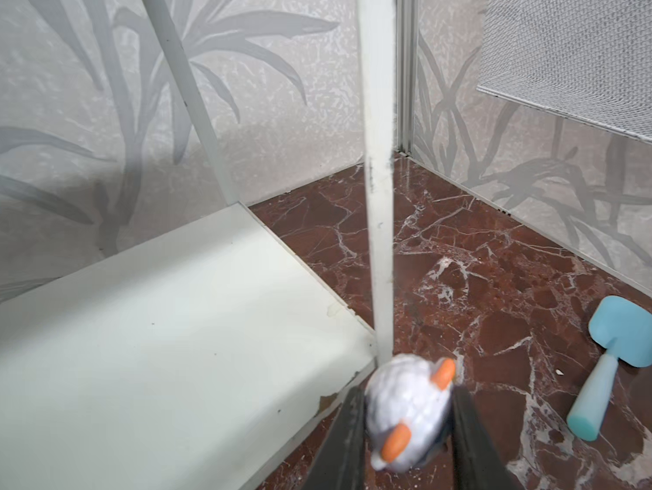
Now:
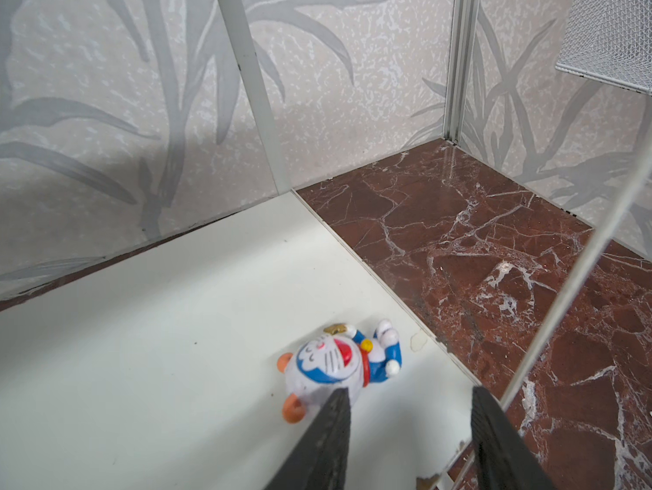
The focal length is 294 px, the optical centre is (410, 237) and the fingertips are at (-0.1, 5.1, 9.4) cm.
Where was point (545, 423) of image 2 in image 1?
[470, 387]
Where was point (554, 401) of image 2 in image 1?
[479, 368]
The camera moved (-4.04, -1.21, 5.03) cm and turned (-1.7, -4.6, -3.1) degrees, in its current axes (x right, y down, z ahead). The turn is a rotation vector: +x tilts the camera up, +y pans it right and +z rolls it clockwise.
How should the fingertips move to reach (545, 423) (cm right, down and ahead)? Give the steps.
Same point in image 1: (470, 387)
Lens distortion: small
Without the rotation = (470, 387) rotated by (1.7, 4.6, 3.1) degrees = (486, 382)
Shift in x = 486 - 545 = -59 px
Pixels from centre = 486 - 410 = 76 px
Depth = (focal length * move right - pixels from centre * move ahead) / shift = (294 * (-4.04) - 76 * 5.03) / (-59) = (-1187.76 - 382.28) / (-59) = -1570.04 / (-59) = 26.6 cm
Right of the camera ≈ 12.2 cm
Down from the camera ≈ 15.8 cm
Offset = (right, down, depth) - fingertips = (12.2, 15.8, 26.6) - (-0.1, 5.1, 9.4) = (12.3, 10.7, 17.2) cm
Between the fingers? no
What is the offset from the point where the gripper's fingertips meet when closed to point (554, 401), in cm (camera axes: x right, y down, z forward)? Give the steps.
Same point in image 1: (479, 368)
Lens distortion: small
Without the rotation = (479, 368) rotated by (1.7, 4.6, 3.1) degrees = (496, 365)
Shift in x = 496 - 554 = -58 px
Pixels from centre = 496 - 410 = 86 px
Depth = (focal length * move right - pixels from centre * move ahead) / shift = (294 * (-4.04) - 86 * 5.03) / (-58) = (-1187.76 - 432.58) / (-58) = -1620.34 / (-58) = 27.9 cm
Right of the camera ≈ 13.7 cm
Down from the camera ≈ 14.6 cm
Offset = (right, down, depth) - fingertips = (13.7, 14.6, 27.9) - (-0.1, 5.1, 9.4) = (13.8, 9.5, 18.5) cm
Between the fingers? no
